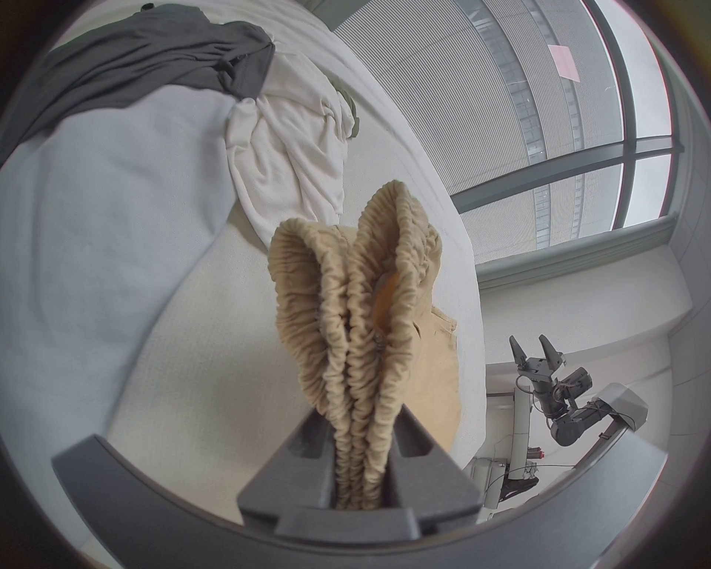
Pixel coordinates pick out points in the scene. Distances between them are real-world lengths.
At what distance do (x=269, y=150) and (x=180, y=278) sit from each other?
0.371ft

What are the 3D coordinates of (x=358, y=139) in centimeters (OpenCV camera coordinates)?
(0.7, -25.9, 29.1)

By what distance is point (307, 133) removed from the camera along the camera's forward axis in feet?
0.47

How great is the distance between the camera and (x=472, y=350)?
616 mm

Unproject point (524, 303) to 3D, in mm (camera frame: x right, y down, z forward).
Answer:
(1692, 193, 1518)

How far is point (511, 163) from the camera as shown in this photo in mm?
951

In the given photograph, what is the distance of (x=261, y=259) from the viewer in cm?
13.6

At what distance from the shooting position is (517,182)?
95.4 centimetres

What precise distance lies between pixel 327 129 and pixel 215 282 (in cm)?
17.3

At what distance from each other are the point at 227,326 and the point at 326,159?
161 mm

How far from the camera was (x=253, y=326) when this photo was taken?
0.12 m

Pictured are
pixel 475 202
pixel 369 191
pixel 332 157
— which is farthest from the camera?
pixel 475 202

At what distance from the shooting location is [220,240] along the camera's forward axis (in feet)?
0.37

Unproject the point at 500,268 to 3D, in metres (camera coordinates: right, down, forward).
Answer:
(1.325, -0.144, 1.481)

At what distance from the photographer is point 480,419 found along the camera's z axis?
0.65 metres

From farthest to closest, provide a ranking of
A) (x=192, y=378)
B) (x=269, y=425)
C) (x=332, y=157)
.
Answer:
(x=332, y=157) → (x=269, y=425) → (x=192, y=378)

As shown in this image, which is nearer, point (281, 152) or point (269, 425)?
point (269, 425)

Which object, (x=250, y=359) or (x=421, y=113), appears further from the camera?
(x=421, y=113)

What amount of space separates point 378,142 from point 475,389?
842mm

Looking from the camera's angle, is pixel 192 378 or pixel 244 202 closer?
pixel 192 378

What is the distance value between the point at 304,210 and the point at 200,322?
120 mm

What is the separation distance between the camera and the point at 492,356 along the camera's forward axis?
5.135 feet

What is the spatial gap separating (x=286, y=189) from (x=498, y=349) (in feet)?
7.06
